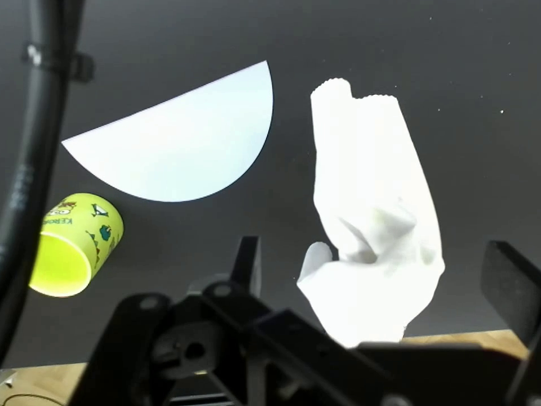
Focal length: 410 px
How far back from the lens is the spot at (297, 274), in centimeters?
Approximately 56.1 centimeters.
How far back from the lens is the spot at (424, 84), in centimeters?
Approximately 43.4 centimeters.
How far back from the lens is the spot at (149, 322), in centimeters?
Approximately 10.1 centimeters.
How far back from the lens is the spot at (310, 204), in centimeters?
Approximately 51.0 centimeters.
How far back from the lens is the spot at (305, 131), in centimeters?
Approximately 46.7 centimeters.
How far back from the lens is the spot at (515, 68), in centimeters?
Approximately 41.9 centimeters.
